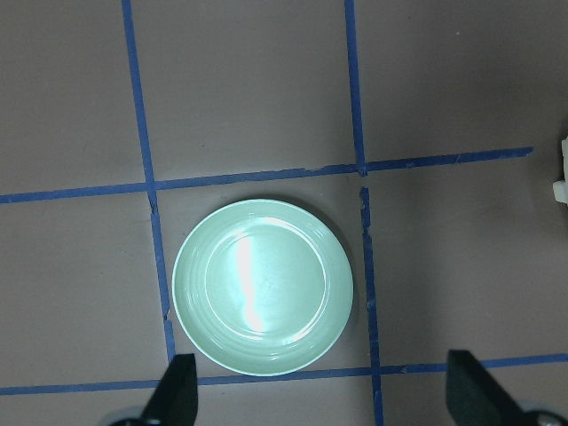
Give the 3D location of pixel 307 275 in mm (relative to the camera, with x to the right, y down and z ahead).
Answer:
(24, 70, 475)

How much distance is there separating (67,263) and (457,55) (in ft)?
1.654

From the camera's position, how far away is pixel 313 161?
0.464m

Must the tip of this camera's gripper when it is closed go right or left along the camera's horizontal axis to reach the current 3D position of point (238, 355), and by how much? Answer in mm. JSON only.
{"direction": "left", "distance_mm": 69}

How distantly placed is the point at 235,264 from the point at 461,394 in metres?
0.361

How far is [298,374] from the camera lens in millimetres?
495

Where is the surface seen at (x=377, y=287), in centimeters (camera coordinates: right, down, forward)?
(10.6, 8.5, 47.8)

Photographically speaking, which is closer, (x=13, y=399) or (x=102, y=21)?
(x=102, y=21)

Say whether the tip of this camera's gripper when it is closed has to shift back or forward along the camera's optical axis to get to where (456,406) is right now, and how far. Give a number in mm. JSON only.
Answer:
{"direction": "back", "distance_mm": 20}

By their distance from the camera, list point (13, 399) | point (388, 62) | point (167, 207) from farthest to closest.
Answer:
point (13, 399)
point (167, 207)
point (388, 62)

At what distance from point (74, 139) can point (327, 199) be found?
298 millimetres

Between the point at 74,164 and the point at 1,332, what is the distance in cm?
23.1

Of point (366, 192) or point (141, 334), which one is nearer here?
point (366, 192)

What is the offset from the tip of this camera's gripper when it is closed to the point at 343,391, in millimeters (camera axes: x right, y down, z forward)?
(56, 155, 334)

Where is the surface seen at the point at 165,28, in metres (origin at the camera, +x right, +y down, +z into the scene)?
(-0.134, -0.206, 0.455)

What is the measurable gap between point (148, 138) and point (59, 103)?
0.111 m

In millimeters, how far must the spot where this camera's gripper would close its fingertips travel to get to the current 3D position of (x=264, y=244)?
317

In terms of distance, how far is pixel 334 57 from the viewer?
0.450 metres

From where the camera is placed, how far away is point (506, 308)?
1.555 ft

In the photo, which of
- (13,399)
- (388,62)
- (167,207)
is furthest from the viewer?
(13,399)

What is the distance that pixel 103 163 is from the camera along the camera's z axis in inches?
18.73

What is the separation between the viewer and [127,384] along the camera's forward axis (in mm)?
506

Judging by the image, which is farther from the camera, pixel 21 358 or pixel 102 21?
pixel 21 358

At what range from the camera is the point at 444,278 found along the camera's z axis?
0.473 m

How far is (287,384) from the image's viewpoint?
49.7 centimetres

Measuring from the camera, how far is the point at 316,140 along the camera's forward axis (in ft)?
1.514

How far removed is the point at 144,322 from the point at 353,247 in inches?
10.49
